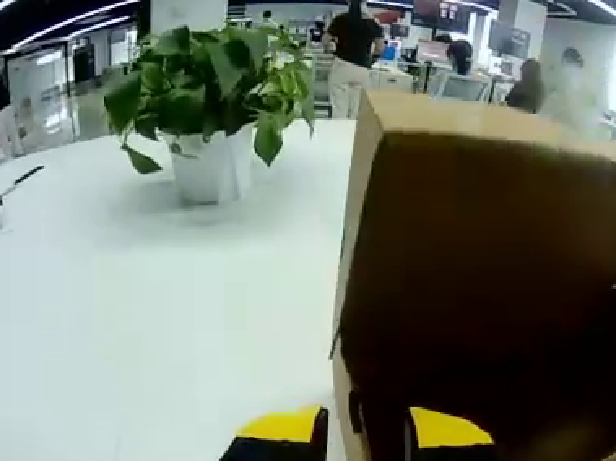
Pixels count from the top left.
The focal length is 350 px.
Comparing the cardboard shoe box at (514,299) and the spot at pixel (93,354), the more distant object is the spot at pixel (93,354).
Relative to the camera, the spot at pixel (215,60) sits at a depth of 39.1 centimeters.
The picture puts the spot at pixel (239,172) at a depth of 57.4 centimeters.
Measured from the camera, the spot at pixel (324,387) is 28.1 centimeters away.
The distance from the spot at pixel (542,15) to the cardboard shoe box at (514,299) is 640.3 centimeters.
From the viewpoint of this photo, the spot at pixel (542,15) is 392.2 centimeters away.
